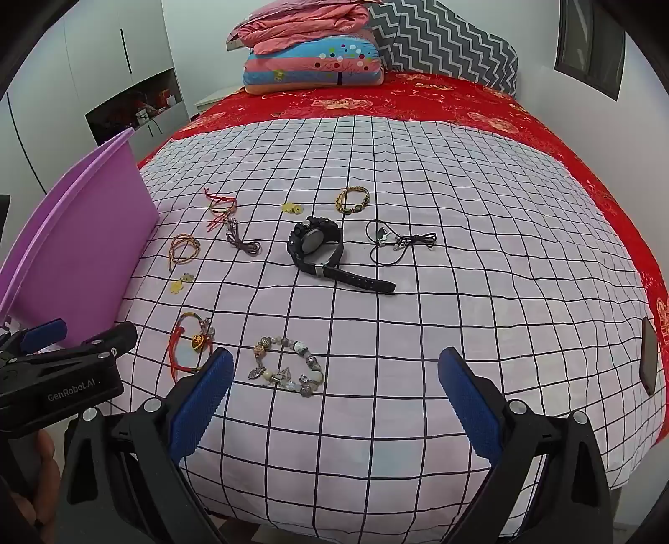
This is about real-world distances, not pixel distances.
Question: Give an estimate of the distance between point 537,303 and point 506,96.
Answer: 170.5 centimetres

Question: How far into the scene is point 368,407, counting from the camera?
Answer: 21.2 centimetres

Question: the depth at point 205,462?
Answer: 18.4 centimetres

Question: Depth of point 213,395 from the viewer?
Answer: 8.5 centimetres

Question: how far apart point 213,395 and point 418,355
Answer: 20.0 centimetres

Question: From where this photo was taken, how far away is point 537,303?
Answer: 25.7 centimetres

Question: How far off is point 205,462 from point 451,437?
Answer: 23.6 centimetres

